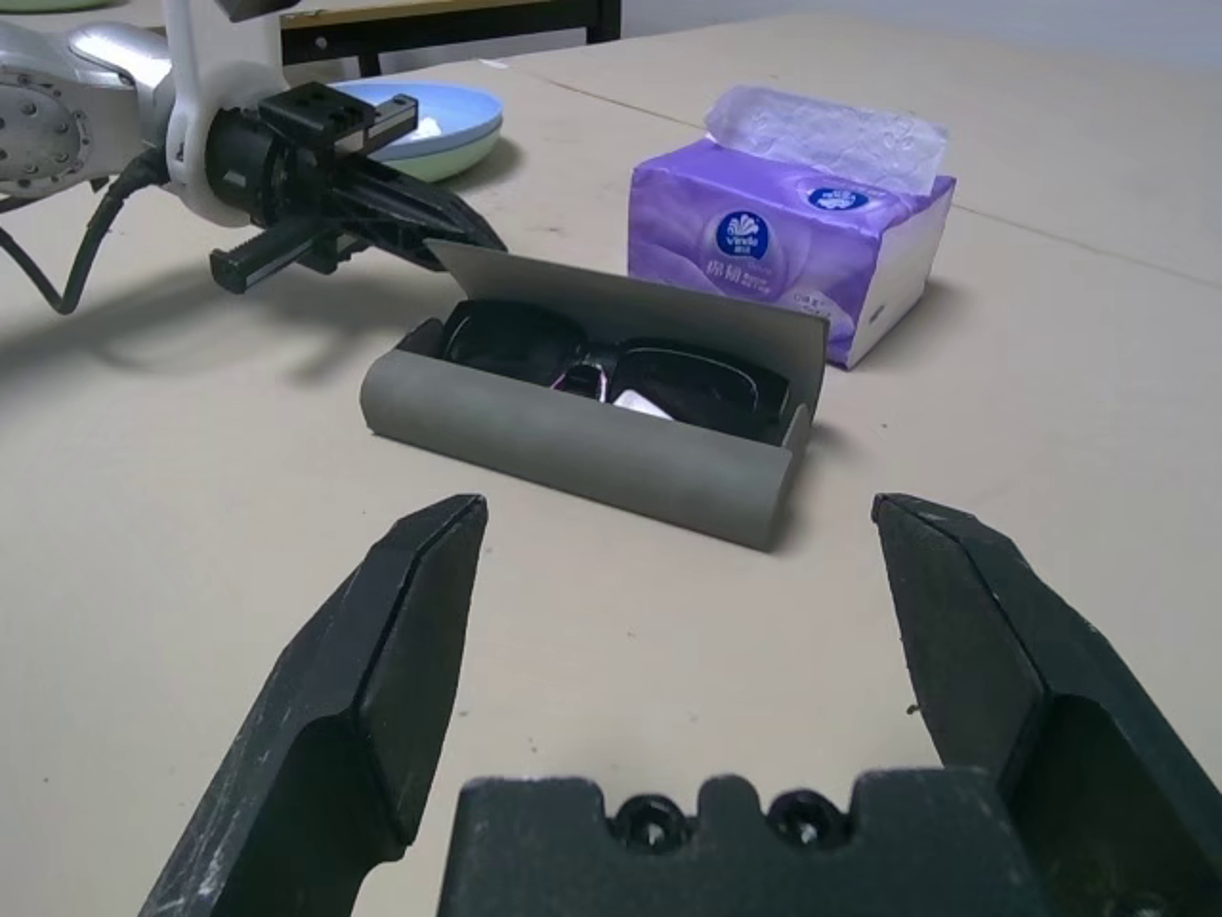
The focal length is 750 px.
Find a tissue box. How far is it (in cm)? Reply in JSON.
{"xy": [728, 220], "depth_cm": 32.8}
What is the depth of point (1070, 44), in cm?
100.2
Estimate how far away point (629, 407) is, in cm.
27.2
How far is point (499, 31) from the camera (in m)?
1.337
